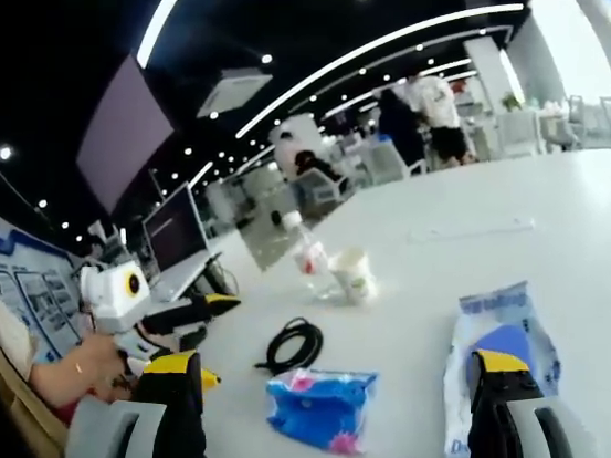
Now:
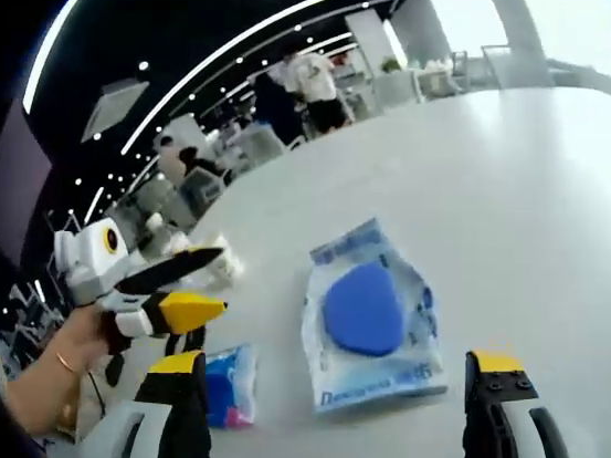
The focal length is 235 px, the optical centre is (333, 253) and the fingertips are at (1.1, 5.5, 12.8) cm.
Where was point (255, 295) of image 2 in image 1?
[387, 323]
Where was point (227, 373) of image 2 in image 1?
[350, 398]
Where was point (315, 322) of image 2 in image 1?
[458, 371]
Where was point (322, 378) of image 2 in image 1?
[458, 427]
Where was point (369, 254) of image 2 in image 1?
[514, 316]
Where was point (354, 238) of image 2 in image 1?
[504, 297]
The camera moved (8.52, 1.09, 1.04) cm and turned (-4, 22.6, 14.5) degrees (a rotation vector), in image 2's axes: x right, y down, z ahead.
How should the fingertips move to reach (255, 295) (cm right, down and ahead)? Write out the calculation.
Same point in image 1: (387, 323)
Lens distortion: too large to triangulate
Estimated depth ≈ 32.8 cm
Right of the camera ≈ -11.4 cm
Down from the camera ≈ 6.2 cm
From the fingertips = (right, down, depth) − fingertips = (-11.4, 6.2, 32.8) − (1.1, 5.5, 12.8) = (-12.5, 0.7, 20.0) cm
Is that point where the fingertips would close? no
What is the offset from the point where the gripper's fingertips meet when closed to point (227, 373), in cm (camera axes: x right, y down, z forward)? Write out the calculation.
Same point in image 1: (350, 398)
Lens distortion: too large to triangulate
Estimated depth ≈ 20.0 cm
Right of the camera ≈ -10.9 cm
Down from the camera ≈ 12.2 cm
From the fingertips = (right, down, depth) − fingertips = (-10.9, 12.2, 20.0) − (1.1, 5.5, 12.8) = (-12.0, 6.7, 7.2) cm
Is that point where the fingertips would close? no
